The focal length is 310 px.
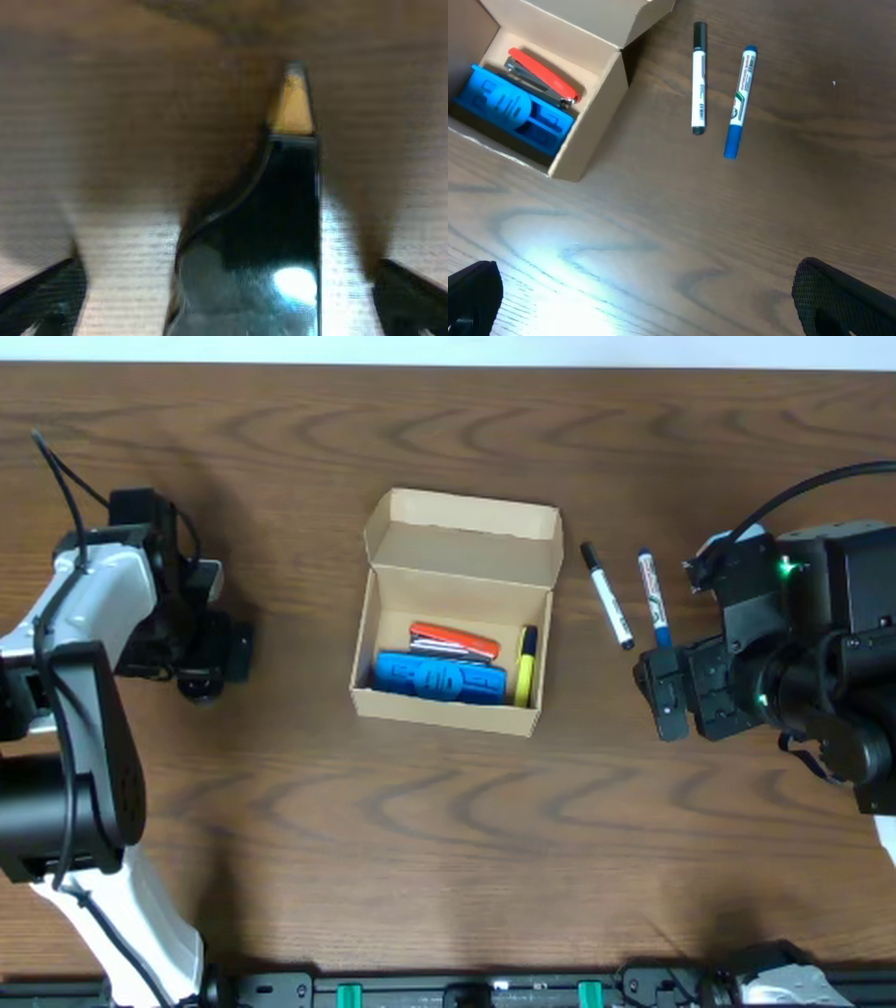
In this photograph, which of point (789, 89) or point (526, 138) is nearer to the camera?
point (526, 138)

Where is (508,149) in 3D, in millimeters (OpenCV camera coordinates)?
(-183, -20, 333)

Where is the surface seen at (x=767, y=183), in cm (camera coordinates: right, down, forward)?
(11.1, 1.8, 38.1)

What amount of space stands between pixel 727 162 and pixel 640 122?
0.381 ft

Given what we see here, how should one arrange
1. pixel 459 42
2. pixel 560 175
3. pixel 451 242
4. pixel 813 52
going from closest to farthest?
1. pixel 560 175
2. pixel 459 42
3. pixel 451 242
4. pixel 813 52

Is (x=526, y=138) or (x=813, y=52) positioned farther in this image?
(x=813, y=52)

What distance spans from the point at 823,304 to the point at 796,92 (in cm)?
35.5

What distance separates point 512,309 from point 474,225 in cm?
10.9

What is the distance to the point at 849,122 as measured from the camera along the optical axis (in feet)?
1.29

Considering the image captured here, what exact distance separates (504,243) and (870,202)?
0.43 meters

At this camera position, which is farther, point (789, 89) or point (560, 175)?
point (789, 89)

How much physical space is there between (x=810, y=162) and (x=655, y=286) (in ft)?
0.77

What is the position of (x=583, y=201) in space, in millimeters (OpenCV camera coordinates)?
(-107, 40, 366)

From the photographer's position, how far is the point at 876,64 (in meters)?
0.40

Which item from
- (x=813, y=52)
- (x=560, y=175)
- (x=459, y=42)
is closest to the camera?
(x=560, y=175)

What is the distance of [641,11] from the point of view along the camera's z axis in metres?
0.28

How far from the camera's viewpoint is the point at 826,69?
399 mm

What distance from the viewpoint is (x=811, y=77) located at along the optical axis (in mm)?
397

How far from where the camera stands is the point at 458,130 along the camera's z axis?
0.906 feet

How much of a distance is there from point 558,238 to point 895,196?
39.9cm

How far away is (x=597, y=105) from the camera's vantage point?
0.30 meters

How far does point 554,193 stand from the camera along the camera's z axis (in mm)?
365

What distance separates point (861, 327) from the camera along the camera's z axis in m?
0.07
